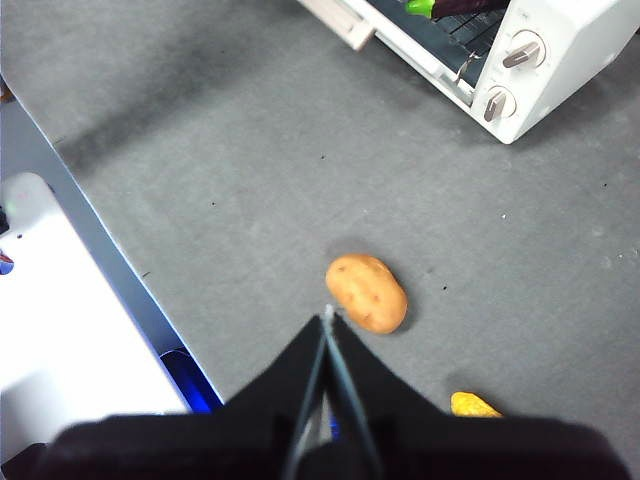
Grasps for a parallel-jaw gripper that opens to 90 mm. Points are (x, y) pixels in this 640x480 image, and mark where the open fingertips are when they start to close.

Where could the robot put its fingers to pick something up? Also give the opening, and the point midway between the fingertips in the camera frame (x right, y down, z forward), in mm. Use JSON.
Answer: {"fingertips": [[465, 382], [468, 423]], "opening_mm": 37, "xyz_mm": [135, 159, 440]}

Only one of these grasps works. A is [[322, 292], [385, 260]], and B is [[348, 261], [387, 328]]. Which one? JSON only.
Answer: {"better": "A", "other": "slips"}

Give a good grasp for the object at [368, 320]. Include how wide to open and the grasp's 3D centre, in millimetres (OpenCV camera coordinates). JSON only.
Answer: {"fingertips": [[334, 315], [398, 272]], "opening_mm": 81, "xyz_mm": [40, 57, 465]}

